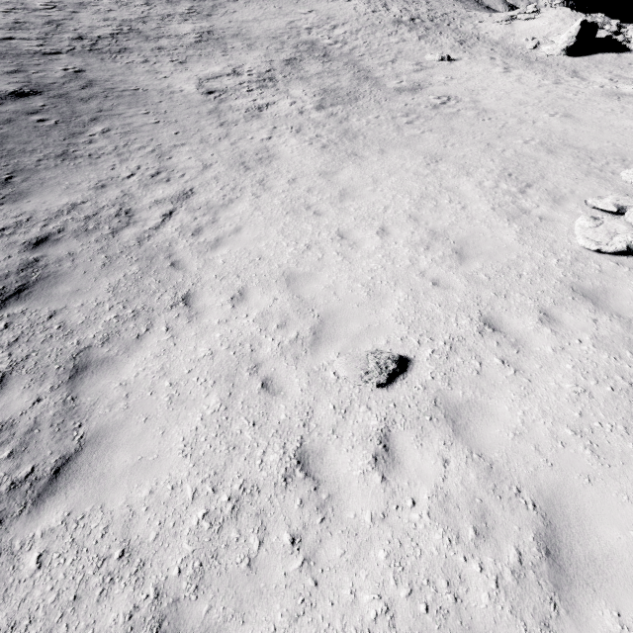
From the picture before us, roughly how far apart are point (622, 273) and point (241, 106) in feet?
56.2

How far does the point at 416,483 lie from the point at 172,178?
36.2 ft

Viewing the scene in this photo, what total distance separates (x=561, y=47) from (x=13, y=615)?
4042 cm

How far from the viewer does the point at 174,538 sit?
3.61m

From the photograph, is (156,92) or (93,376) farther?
(156,92)

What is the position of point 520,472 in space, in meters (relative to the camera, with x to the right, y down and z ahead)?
(2.62, 2.00, 4.06)

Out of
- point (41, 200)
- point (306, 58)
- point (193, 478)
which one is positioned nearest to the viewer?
point (193, 478)

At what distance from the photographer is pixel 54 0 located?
24.1m

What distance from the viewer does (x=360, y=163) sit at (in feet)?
38.2

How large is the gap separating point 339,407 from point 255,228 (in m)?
5.74

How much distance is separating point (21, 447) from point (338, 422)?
4324 millimetres

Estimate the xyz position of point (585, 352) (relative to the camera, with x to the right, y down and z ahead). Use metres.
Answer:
(4.50, 0.61, 5.31)

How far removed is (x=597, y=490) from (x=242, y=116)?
17741mm

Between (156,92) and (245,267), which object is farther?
(156,92)

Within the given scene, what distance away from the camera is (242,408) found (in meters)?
4.81

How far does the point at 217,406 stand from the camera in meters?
4.83

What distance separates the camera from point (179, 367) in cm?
536

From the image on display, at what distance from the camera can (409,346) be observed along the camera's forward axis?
220 inches

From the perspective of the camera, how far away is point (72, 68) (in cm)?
1599

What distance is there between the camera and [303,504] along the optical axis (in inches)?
153

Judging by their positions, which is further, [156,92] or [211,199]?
[156,92]

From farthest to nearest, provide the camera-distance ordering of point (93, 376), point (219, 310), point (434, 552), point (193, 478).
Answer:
point (219, 310)
point (93, 376)
point (193, 478)
point (434, 552)

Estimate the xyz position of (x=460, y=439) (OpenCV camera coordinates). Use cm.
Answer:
(200, 171, 439)
